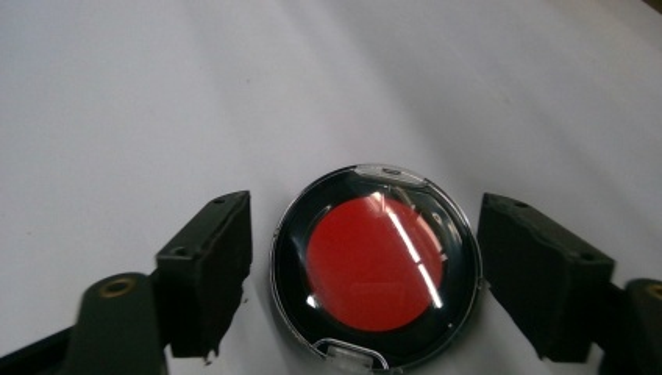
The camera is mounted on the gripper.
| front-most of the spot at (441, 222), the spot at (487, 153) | the spot at (441, 222) |
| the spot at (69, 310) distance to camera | 11cm |
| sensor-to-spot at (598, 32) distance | 14cm |
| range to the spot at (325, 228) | 11cm |
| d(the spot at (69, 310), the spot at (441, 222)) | 12cm |
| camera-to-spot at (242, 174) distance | 13cm |
